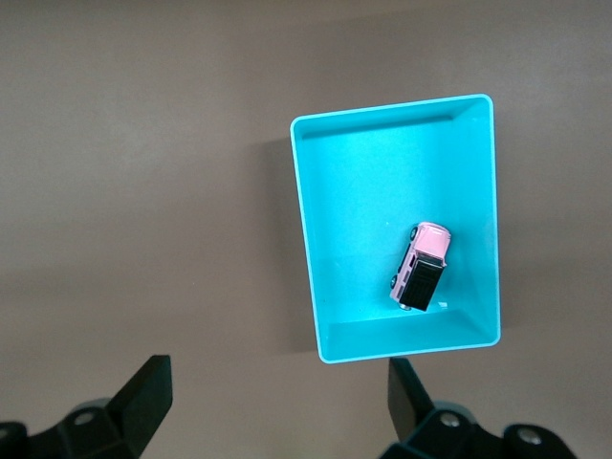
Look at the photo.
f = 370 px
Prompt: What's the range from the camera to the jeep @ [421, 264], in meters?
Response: Roughly 0.499 meters.

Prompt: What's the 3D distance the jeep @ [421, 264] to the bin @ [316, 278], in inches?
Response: Around 5.6 inches, point to point.

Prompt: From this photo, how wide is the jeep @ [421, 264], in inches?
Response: Approximately 2.1 inches.

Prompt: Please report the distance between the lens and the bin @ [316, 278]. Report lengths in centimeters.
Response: Around 49.4 centimeters.

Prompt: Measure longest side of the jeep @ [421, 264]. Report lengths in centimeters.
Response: It's about 12.6 centimeters long.

